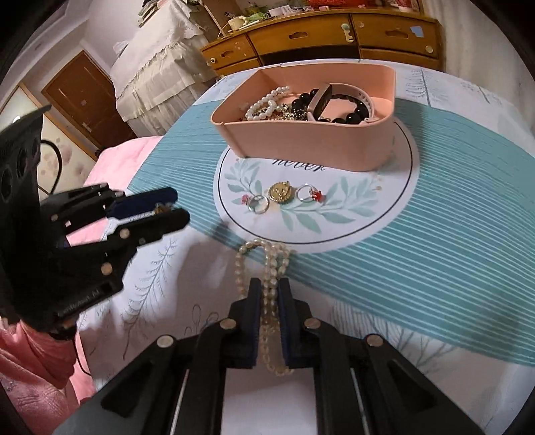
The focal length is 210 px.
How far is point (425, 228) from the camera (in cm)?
10.9
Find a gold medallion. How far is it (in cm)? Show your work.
Location: (281, 191)
Endpoints: (268, 194), (292, 191)
Size in pixels = sqrt((292 - 268)^2 + (194 - 191)^2) = 24 px
True size: about 1.9 cm
Depth = focal length * true size / size in pixels = 210 * 1.9 / 24 = 16.6 cm
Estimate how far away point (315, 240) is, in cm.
13.8
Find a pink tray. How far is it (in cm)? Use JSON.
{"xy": [357, 148], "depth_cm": 12.6}
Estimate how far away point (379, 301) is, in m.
0.104
